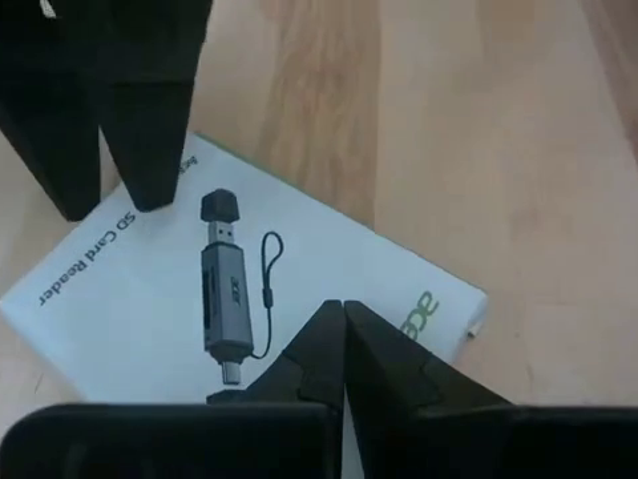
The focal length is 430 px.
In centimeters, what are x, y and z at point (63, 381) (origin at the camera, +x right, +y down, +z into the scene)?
(-7.8, 4.3, 12.7)

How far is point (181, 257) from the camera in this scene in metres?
0.130

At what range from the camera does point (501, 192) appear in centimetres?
14.7

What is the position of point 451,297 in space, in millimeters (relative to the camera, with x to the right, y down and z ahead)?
(36, 16, 118)

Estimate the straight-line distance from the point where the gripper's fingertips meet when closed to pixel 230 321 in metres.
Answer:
0.031

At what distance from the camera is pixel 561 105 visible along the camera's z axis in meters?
0.164

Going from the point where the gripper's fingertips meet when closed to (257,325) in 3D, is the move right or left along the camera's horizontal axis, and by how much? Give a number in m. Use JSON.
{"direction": "left", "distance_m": 0.023}

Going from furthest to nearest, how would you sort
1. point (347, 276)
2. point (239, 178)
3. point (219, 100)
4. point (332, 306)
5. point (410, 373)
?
point (219, 100) > point (239, 178) > point (347, 276) > point (332, 306) > point (410, 373)

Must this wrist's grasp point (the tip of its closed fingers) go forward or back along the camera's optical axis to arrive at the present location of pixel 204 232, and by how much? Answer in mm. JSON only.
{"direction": "forward", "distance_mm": 25}

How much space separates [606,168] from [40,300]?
0.187 m

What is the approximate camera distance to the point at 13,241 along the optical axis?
15.6cm

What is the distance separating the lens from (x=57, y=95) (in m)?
0.143

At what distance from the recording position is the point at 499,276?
5.21 inches

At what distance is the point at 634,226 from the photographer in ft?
0.448

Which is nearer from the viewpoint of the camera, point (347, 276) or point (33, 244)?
point (347, 276)

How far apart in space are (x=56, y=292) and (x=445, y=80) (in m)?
0.162

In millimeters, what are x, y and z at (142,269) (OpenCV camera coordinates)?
(-54, 9, 129)

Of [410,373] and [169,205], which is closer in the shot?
[410,373]

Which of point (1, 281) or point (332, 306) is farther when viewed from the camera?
point (1, 281)

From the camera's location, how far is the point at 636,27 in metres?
0.182

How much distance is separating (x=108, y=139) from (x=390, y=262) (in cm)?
8.4

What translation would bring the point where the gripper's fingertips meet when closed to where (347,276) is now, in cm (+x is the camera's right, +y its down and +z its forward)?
(0.2, -0.9, 1.4)

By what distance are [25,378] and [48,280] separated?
3.2cm

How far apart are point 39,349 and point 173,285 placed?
1.63 inches

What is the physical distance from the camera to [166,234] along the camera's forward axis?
0.135 meters

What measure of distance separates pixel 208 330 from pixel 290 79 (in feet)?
0.391

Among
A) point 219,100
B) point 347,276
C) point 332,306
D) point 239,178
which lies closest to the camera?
point 332,306
